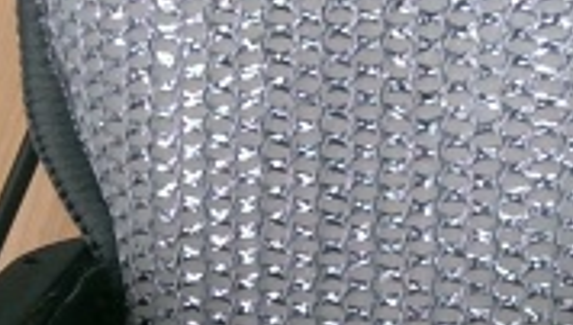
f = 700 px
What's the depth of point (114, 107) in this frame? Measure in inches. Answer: 3.1in
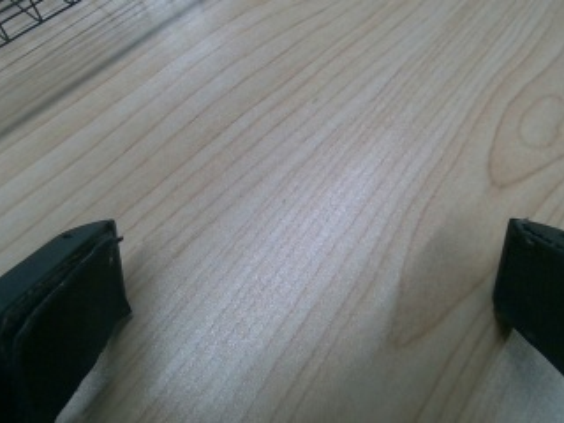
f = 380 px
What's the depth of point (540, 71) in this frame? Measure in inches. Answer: 5.6in
